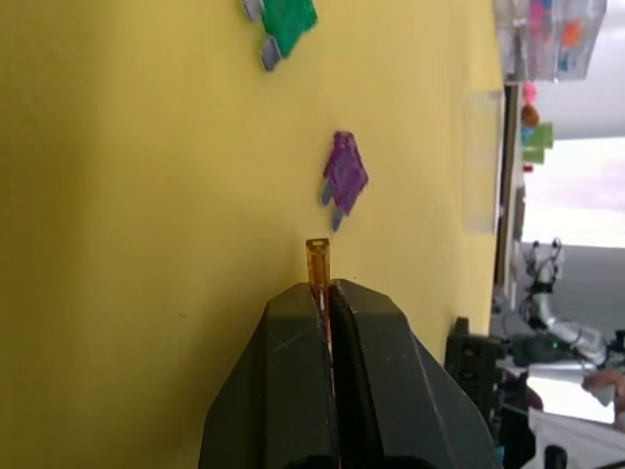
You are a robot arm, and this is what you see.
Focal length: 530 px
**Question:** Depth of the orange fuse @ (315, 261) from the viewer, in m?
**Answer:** 0.104

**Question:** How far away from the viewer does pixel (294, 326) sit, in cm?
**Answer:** 7.5

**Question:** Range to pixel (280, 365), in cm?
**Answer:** 6.7

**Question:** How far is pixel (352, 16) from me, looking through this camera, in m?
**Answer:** 0.133

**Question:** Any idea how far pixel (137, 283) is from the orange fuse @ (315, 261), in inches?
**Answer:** 1.8

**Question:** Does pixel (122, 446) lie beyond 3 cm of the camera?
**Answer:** yes

